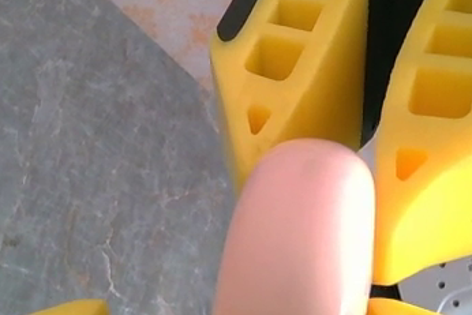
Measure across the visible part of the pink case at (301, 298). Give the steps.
Actual span ≈ 2.0 cm
Edge pixels: (218, 285), (364, 309)
Span in the image = √((364 - 218)² + (309 - 285)²) = 148 px
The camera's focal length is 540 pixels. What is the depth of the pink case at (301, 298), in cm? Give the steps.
Distance from the camera = focal length · actual span / span in the image = 540 · 2.0 / 148 = 7.3 cm
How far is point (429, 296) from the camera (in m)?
0.45
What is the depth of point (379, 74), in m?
0.15
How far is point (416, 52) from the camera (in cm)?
9.8
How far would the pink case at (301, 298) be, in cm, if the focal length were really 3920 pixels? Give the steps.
Distance from the camera = focal length · actual span / span in the image = 3920 · 2.0 / 148 = 53.0 cm
